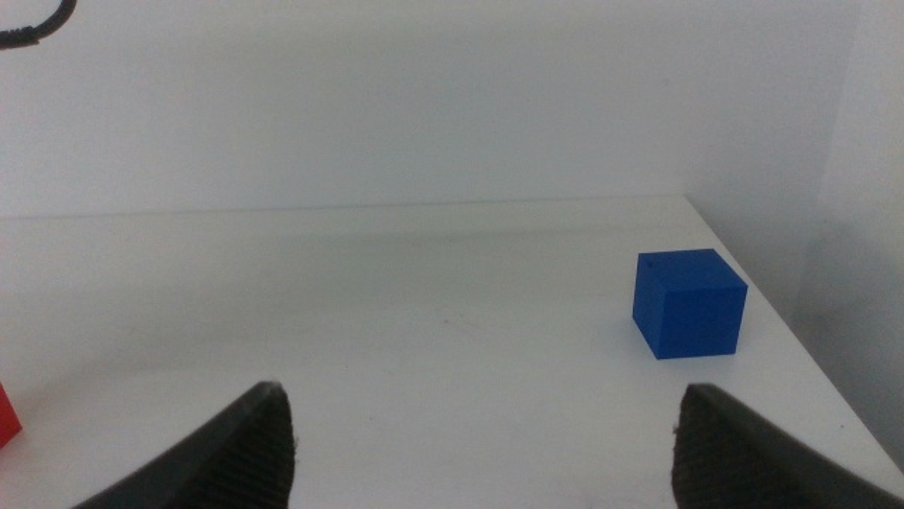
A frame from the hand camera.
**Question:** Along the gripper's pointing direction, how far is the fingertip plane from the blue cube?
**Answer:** 24.8 cm

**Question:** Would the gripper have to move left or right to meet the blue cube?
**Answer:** Right

